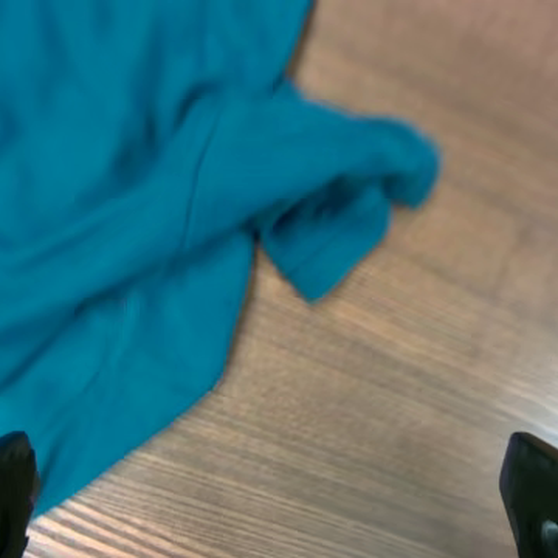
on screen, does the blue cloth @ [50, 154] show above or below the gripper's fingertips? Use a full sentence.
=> In the image, the blue cloth @ [50, 154] is above the gripper's fingertips.
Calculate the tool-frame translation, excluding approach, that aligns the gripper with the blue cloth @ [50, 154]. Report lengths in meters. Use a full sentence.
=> To line the gripper up with the blue cloth @ [50, 154] in its own frame, it should move 0.094 m to the left and 0.027 m up.
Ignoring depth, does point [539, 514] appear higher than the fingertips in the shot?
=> No.
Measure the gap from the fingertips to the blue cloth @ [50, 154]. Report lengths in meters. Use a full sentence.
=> Measured at the fingertips, my distance to the blue cloth @ [50, 154] is 0.174 m.
